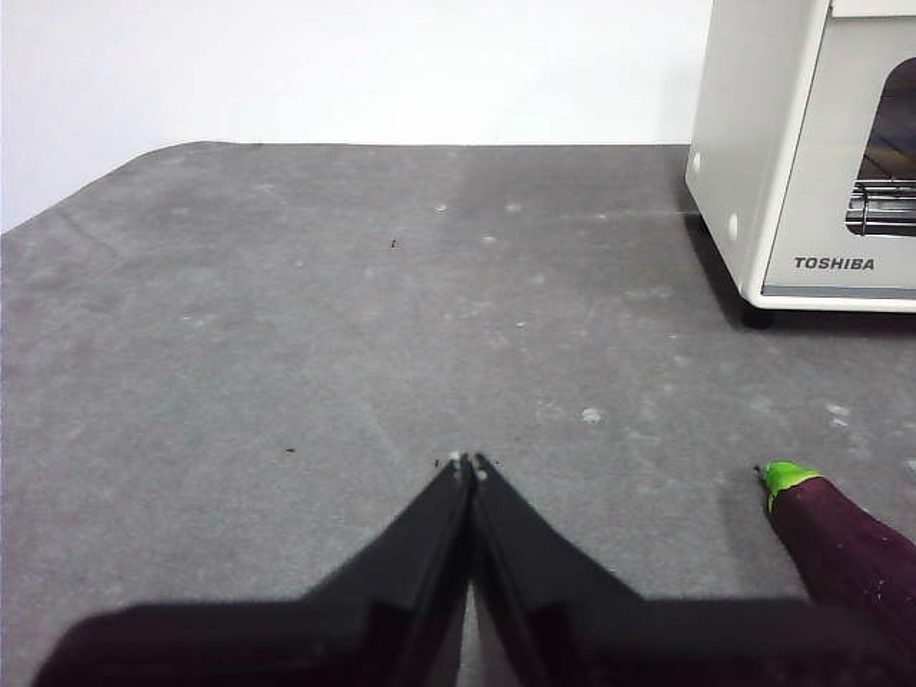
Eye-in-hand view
Before approaching the cream-white Toshiba oven near (803, 161), the arm must first move 16.5 cm right and 4.3 cm up.
The separation between the fingertips and the eggplant near (856, 564) measures 17.2 cm.
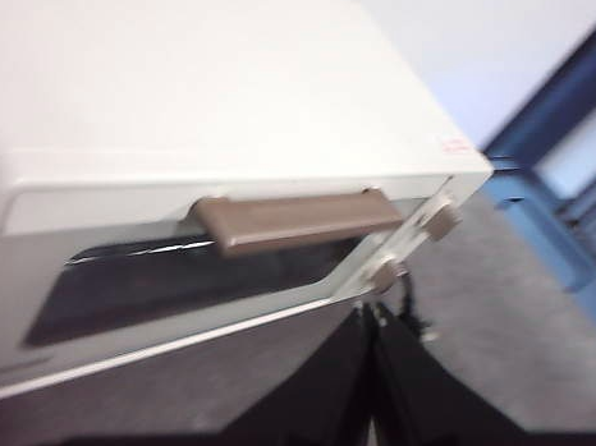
Before approaching the cream-white Toshiba oven near (200, 147), the arm must first move 7.8 cm left and 0.4 cm up.
The separation between the fingertips and the beige handle near (246, 226) measures 15.5 cm.
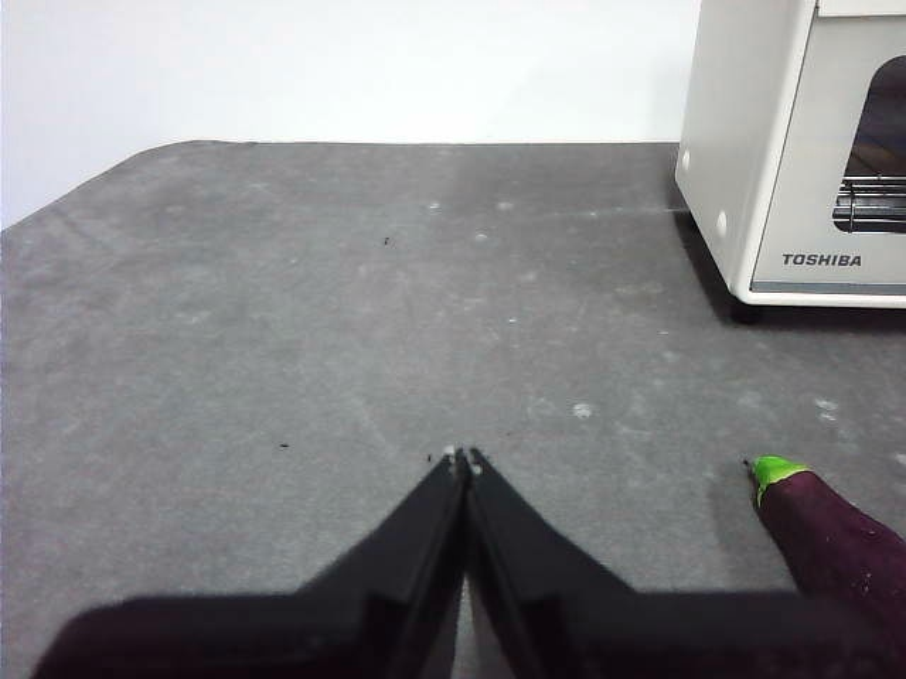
Before approaching the cream-white Toshiba oven near (790, 163), the arm must first move 16.4 cm right and 4.1 cm up.
The separation between the fingertips and the eggplant near (844, 558) measures 17.1 cm.
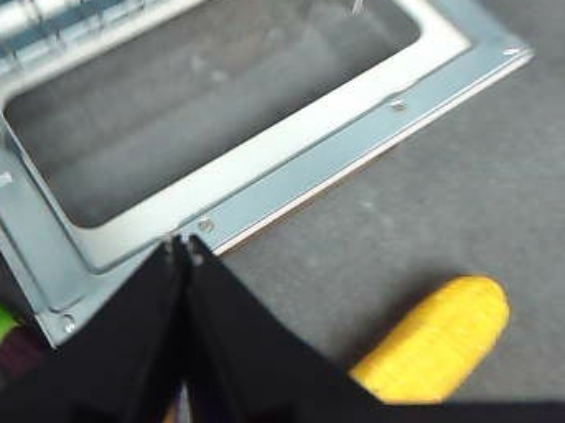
The separation between the fingertips and the cream-white Toshiba oven near (139, 60) measures 33.1 cm.
